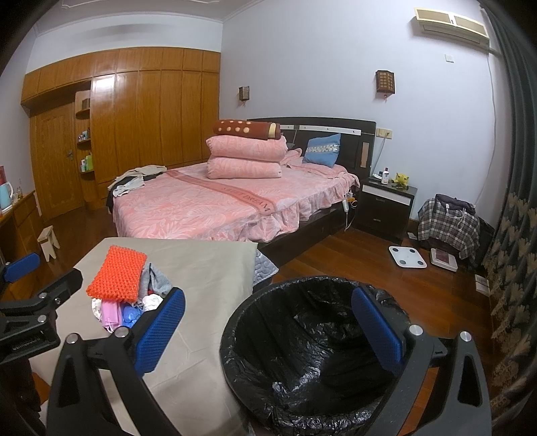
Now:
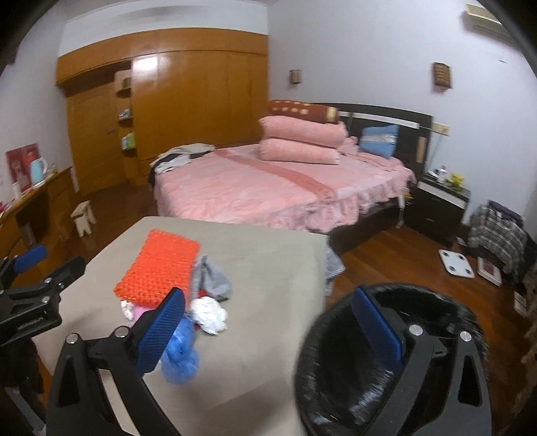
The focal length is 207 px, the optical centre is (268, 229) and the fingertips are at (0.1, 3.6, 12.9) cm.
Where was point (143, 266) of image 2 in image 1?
[106, 272]
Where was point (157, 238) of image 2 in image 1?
[115, 252]
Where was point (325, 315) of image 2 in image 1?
[244, 304]
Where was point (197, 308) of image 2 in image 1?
[146, 302]
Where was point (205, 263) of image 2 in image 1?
[150, 269]
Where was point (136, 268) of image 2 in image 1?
[101, 274]
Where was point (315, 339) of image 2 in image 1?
[235, 322]
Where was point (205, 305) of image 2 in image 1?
[153, 300]
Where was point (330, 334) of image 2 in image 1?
[250, 319]
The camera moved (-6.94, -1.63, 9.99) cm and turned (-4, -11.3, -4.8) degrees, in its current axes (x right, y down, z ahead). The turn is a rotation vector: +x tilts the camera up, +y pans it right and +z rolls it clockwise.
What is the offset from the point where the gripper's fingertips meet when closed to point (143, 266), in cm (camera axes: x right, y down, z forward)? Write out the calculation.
In image 1: (106, 272)
Lens distortion: too large to triangulate
Estimated depth ~ 25.5 cm
Right of the camera ~ -17.9 cm
Down from the camera ~ 5.4 cm
From the fingertips = (right, down, depth) - fingertips = (-17.9, 5.4, 25.5) - (0.1, 3.6, 12.9) = (-18.0, 1.8, 12.6) cm
Is that point where the fingertips would close? no
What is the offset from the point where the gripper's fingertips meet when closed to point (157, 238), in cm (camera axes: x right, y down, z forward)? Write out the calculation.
In image 1: (115, 252)
Lens distortion: too large to triangulate
Estimated depth ~ 30.6 cm
Right of the camera ~ -18.4 cm
Down from the camera ~ 1.5 cm
From the fingertips = (right, down, depth) - fingertips = (-18.4, 1.5, 30.6) - (0.1, 3.6, 12.9) = (-18.5, -2.1, 17.7) cm
Is that point where the fingertips would close? no
